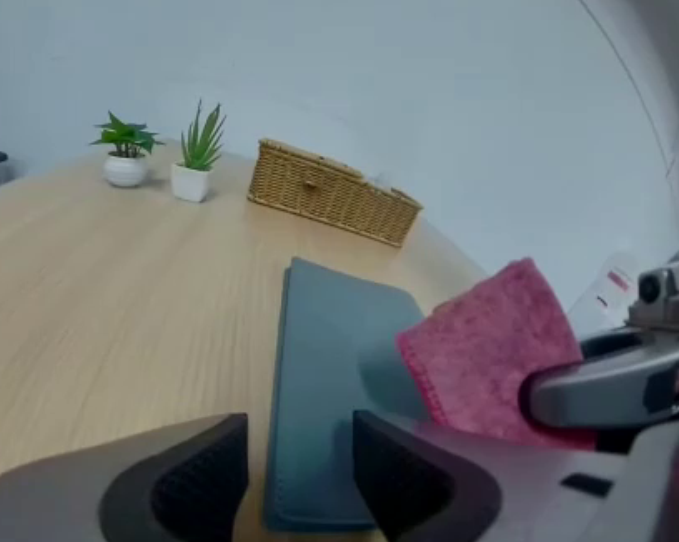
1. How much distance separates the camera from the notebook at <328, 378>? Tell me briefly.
Somewhere near 14.9cm.
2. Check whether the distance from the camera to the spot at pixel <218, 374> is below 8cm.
No
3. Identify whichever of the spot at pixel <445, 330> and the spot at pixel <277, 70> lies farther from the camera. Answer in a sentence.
The spot at pixel <277, 70> is the more distant one.
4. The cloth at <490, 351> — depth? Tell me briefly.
Depth: 11.3cm.
